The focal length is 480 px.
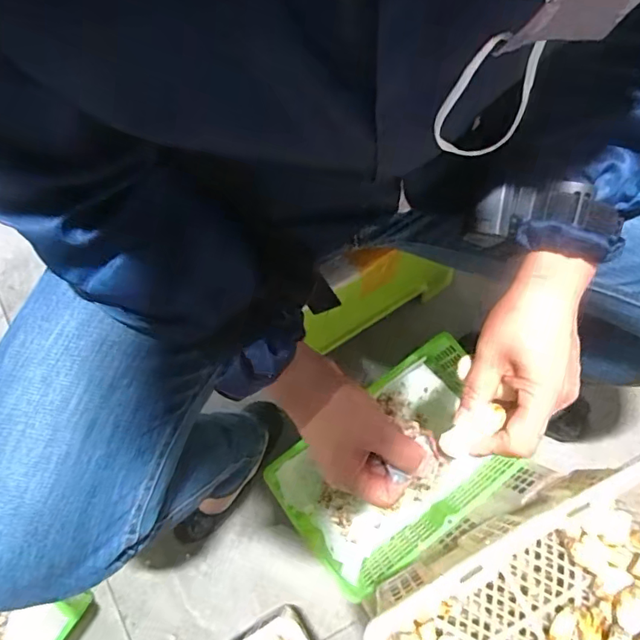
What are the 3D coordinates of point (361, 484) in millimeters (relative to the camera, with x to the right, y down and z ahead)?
(31, 123, 363)

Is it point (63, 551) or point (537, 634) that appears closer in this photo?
point (63, 551)

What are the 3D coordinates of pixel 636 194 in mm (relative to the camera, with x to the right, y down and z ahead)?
(228, -90, 349)

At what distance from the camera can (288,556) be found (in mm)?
744

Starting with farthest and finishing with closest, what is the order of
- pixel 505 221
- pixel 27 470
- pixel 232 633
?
pixel 232 633 → pixel 505 221 → pixel 27 470

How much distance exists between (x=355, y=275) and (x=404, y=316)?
1.038ft

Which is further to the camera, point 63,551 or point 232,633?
point 232,633

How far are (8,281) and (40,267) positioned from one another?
55 millimetres

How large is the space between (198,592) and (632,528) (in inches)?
23.33

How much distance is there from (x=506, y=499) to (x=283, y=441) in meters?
0.33

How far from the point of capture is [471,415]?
372mm

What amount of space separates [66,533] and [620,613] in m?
0.59

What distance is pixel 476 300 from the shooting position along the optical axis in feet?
2.77

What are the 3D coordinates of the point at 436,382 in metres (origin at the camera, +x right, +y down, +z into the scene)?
(0.191, 0.103, 0.795)

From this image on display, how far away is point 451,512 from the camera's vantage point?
678 mm

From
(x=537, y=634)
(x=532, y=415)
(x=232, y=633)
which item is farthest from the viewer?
(x=232, y=633)

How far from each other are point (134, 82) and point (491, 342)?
0.28 metres

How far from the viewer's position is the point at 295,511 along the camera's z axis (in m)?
0.67

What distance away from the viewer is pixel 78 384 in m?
0.32

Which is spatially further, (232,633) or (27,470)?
(232,633)

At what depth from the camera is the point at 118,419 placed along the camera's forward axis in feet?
1.10

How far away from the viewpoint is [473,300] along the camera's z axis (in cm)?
84.4

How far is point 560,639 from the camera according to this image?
1.856 feet
